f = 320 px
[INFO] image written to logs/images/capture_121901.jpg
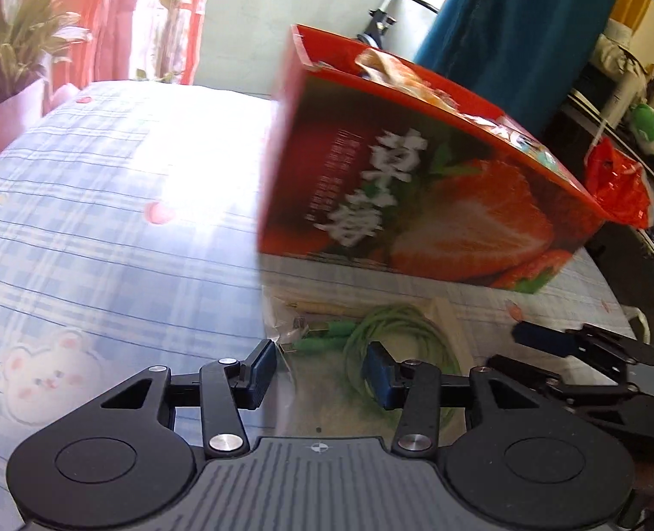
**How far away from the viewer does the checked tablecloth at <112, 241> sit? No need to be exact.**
180 millimeters.

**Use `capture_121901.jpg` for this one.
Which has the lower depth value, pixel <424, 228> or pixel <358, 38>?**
Pixel <424, 228>.

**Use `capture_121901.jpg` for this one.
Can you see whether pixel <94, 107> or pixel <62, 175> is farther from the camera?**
Pixel <94, 107>.

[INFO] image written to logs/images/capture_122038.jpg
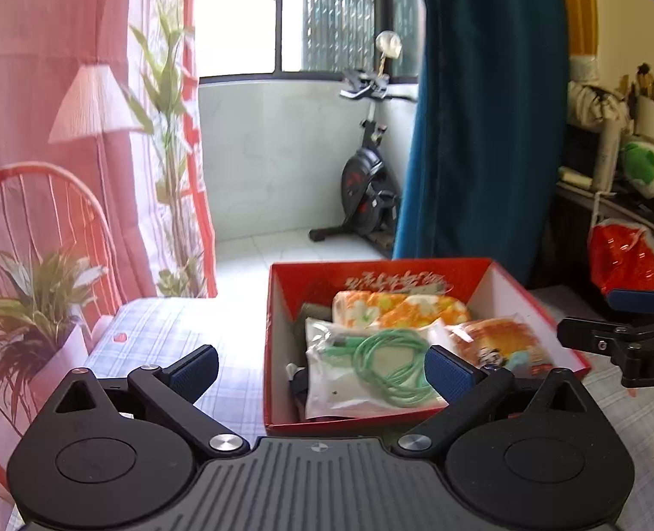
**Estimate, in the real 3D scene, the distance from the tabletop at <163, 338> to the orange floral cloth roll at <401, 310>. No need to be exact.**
349 millimeters.

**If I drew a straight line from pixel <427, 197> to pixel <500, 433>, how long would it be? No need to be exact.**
492 millimeters.

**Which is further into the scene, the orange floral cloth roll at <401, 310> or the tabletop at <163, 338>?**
The tabletop.

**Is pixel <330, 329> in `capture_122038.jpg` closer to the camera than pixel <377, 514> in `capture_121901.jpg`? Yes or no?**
No.

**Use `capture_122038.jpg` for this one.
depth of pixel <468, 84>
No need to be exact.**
412 millimeters.

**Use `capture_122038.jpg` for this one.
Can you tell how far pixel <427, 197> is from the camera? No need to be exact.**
506 millimeters.

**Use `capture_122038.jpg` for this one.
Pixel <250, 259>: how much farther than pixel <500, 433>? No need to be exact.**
1760 millimeters.

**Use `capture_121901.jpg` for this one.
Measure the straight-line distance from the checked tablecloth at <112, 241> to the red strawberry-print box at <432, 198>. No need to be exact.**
213 millimeters.

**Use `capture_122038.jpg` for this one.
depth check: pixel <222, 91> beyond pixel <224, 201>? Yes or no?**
No.

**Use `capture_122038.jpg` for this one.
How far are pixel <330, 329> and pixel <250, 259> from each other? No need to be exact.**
1580 millimeters.

